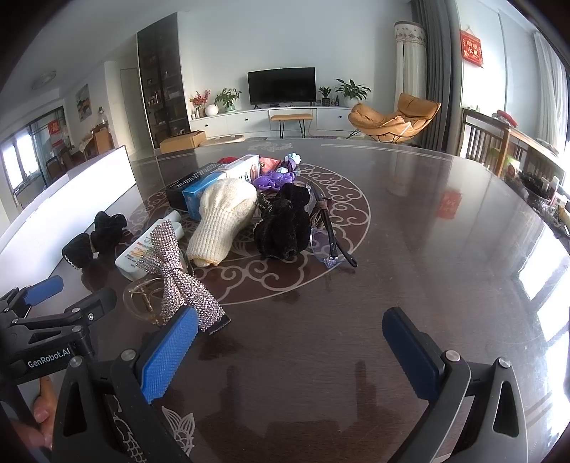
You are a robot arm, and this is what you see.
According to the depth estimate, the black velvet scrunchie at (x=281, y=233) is 18 cm from the camera.
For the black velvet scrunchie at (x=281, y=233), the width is 5 cm.
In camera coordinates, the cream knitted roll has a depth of 22 cm.
